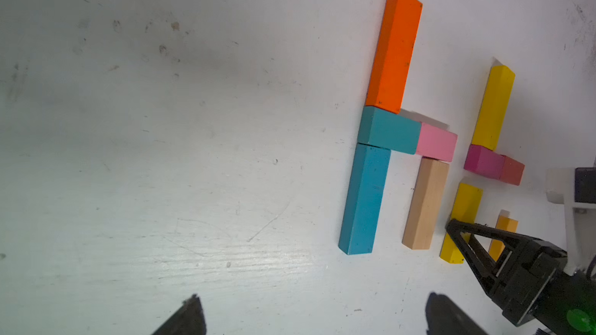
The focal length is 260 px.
[request] What move do the gripper fingers need, in their own frame, to reach the orange bar at 393,52 (mm)? Reply in plain English.
[reply] The three-part move needed to put the fingertips on the orange bar at 393,52 is 60 millimeters right, 68 millimeters up and 164 millimeters forward.
[request] Would the gripper still be short of the plain wood bar at 425,203 after advancing 340 millimeters in the direction it points? Write 1 for yes and 0 for no.
[reply] 0
[request] which way to nudge the arm for the plain wood bar at 425,203, left or right
Reply in plain English.
[reply] Measured against the claw, the plain wood bar at 425,203 lies right.
